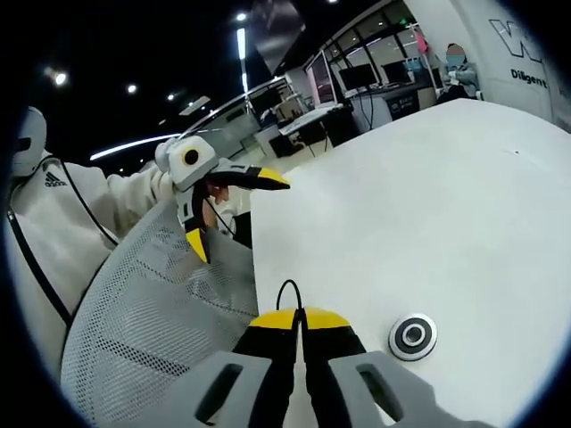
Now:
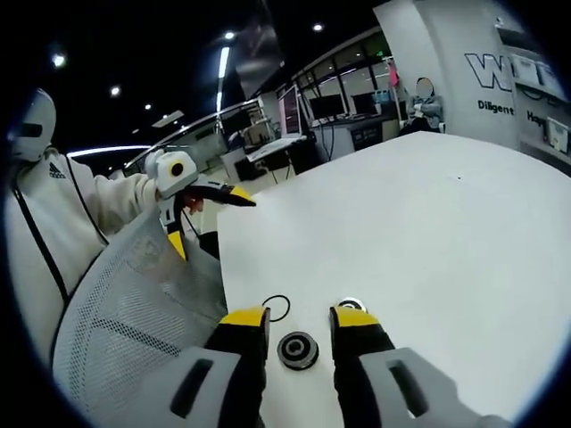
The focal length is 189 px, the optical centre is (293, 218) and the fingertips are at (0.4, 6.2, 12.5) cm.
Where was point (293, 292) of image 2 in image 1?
[336, 282]
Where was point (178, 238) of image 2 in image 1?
[197, 236]
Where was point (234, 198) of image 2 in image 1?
[263, 181]
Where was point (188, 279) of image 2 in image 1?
[213, 275]
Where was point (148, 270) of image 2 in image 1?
[165, 272]
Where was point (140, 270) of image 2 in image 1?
[154, 273]
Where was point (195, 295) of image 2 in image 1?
[223, 291]
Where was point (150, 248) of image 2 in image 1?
[165, 248]
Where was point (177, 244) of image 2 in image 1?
[196, 244]
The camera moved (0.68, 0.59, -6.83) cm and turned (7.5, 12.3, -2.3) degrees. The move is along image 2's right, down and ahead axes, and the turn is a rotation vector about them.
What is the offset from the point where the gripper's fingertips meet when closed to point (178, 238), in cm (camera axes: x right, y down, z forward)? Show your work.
In image 1: (197, 236)
Lens distortion: too large to triangulate
Depth by eye ≈ 23.1 cm
Right of the camera ≈ -16.3 cm
Down from the camera ≈ 2.8 cm
Offset = (right, down, depth) − fingertips = (-16.3, 2.8, 23.1) − (0.4, 6.2, 12.5) = (-16.7, -3.4, 10.6) cm
If I closed now, would that point be between the fingertips? no
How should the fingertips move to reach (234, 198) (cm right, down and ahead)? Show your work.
In image 1: (263, 181)
Lens distortion: too large to triangulate
Depth by eye ≈ 30.2 cm
Right of the camera ≈ -9.9 cm
Down from the camera ≈ -3.4 cm
Offset = (right, down, depth) − fingertips = (-9.9, -3.4, 30.2) − (0.4, 6.2, 12.5) = (-10.3, -9.6, 17.7) cm
If I closed now, would that point be between the fingertips? no
